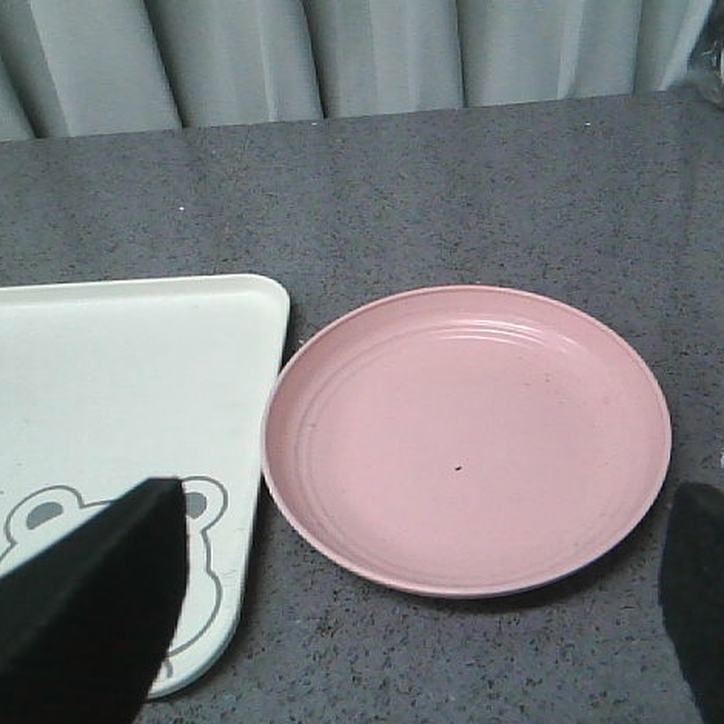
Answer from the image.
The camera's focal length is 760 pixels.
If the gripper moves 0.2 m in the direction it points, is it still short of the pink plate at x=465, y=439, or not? Yes.
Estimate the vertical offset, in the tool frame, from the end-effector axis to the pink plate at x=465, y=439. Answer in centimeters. down: 11.3
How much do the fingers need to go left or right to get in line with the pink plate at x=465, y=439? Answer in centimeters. right: 2.0
